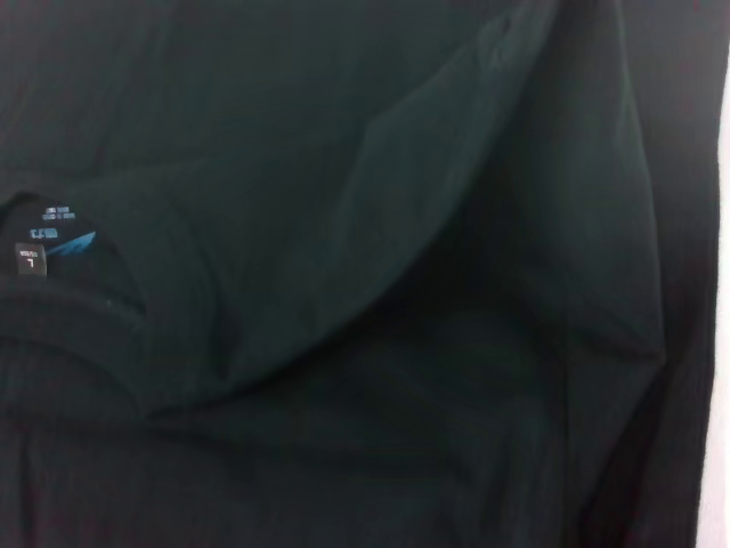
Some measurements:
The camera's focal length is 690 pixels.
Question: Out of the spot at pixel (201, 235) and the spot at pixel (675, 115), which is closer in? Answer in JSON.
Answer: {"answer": "spot at pixel (675, 115)"}

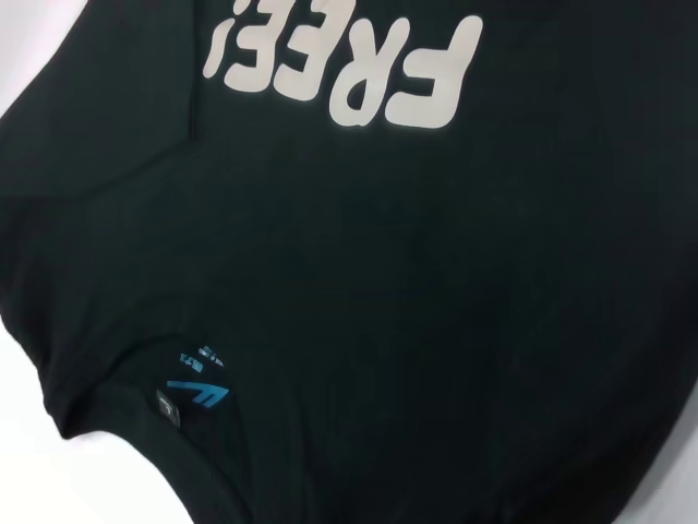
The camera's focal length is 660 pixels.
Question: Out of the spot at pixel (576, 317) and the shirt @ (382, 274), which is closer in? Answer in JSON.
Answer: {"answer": "spot at pixel (576, 317)"}

